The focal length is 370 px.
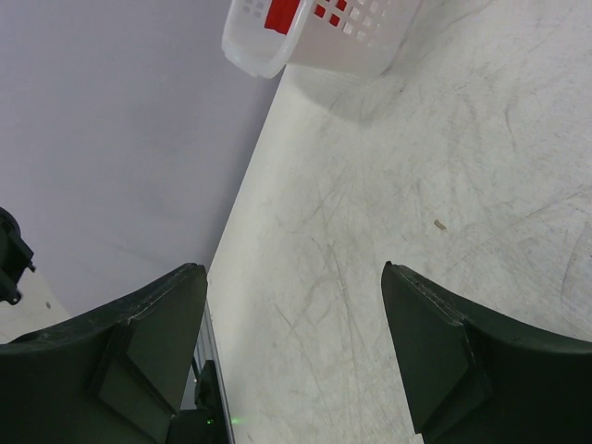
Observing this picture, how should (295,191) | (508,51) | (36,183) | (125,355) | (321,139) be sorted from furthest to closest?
(36,183) → (295,191) → (321,139) → (508,51) → (125,355)

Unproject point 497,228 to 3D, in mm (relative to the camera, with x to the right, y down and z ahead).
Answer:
(110, 4, 196)

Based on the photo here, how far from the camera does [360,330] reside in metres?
0.28

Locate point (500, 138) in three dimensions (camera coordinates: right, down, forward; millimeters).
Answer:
(118, -47, 205)

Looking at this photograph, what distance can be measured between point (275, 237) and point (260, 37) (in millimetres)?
244

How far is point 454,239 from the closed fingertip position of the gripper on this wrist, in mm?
122

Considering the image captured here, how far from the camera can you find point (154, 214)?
24.33 inches

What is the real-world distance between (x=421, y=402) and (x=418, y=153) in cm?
19.3

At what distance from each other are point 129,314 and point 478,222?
0.620ft

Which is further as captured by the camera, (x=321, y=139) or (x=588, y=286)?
(x=321, y=139)

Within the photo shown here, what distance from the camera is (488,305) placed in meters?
0.19

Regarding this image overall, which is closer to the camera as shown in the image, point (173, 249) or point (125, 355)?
point (125, 355)

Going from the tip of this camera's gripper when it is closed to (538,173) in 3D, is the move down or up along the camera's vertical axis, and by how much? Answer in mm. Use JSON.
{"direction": "up", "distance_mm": 43}

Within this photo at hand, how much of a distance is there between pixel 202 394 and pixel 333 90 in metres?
0.44

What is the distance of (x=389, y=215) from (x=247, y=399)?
0.28m

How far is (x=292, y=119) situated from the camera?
0.47 metres

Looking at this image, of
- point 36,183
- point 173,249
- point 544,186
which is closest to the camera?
point 544,186

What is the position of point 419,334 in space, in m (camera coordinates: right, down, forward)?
(0.037, 0.033, 0.107)

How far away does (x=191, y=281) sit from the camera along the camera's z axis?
0.13 m

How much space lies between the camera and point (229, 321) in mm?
517

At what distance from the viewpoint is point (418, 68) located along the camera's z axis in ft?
0.91

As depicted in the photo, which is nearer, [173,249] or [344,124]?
[344,124]

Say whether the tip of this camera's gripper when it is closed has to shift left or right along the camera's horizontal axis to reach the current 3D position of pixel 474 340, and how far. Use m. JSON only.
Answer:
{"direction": "right", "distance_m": 0.040}

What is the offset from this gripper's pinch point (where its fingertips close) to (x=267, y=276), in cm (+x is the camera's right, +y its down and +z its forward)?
(-2.9, 4.8, 28.9)

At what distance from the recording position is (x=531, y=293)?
17.4 centimetres

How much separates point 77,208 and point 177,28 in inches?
12.40

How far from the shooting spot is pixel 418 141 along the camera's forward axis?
0.26 m
